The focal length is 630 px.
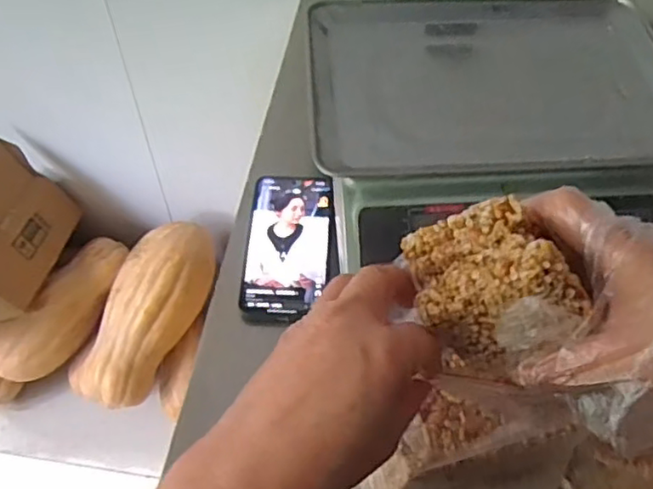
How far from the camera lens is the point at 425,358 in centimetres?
26.1

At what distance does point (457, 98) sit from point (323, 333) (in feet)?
1.291

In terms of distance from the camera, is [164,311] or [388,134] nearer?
[388,134]

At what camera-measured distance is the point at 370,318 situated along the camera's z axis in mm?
265

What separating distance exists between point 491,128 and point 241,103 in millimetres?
624

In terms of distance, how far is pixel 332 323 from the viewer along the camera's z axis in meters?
0.255

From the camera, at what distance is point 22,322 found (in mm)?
1167

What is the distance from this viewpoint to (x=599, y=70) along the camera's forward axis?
1.953 ft

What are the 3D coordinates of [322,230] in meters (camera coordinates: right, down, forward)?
(-0.004, -0.014, 0.611)

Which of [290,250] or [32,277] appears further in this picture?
[32,277]

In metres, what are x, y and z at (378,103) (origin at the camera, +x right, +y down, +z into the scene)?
(0.047, -0.126, 0.565)

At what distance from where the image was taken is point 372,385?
0.240 meters

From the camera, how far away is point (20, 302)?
3.775ft

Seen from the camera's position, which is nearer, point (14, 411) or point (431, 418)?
point (431, 418)

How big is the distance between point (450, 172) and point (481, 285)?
0.912ft

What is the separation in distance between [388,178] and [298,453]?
32.5 cm

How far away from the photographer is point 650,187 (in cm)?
53.4

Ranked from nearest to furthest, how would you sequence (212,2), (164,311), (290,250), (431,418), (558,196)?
1. (558,196)
2. (431,418)
3. (290,250)
4. (212,2)
5. (164,311)

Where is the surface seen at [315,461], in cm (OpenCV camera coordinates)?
(-0.4, 7.9, 23.0)

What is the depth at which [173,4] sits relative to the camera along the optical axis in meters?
0.990

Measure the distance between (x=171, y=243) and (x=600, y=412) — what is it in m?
0.986

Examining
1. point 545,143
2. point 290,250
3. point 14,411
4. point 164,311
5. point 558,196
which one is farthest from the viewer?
point 14,411

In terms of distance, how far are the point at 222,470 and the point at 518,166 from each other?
0.391 metres
